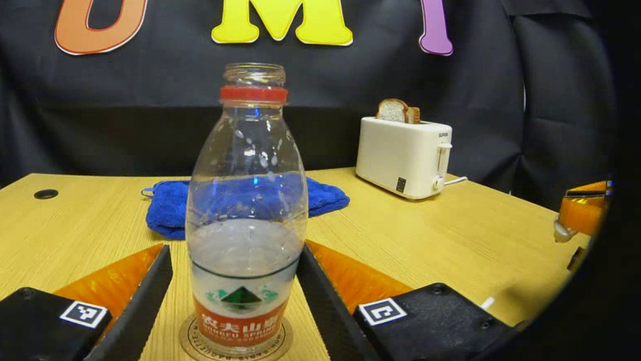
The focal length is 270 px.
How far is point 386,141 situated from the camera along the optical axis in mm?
520

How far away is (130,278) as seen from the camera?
92 millimetres

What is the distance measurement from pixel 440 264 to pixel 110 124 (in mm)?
667

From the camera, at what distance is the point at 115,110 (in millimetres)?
408

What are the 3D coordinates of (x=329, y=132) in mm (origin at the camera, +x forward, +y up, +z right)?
(612, 127, 24)

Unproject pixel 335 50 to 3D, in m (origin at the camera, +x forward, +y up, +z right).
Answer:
(0.541, 0.333, 0.053)

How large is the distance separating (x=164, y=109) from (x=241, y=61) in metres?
0.206

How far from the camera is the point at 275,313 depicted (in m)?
0.125

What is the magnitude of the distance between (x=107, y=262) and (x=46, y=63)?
0.578 metres

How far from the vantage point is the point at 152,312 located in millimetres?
91

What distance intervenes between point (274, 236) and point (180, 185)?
353mm

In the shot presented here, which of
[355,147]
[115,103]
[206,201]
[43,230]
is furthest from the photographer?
[355,147]

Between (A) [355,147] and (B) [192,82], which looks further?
(A) [355,147]

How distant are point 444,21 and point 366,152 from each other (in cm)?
52.6

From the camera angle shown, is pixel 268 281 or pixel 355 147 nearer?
pixel 268 281

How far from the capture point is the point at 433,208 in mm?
464

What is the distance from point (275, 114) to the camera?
10.4 cm

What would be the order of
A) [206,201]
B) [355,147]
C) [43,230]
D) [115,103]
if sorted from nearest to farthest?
[206,201]
[43,230]
[115,103]
[355,147]

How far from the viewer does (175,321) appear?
163mm

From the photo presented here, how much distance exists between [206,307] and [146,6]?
66.8cm

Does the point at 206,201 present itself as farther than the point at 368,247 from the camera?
No

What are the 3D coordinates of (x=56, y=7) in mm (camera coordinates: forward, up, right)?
(238, 480, -620)

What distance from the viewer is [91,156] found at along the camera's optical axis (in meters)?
0.422
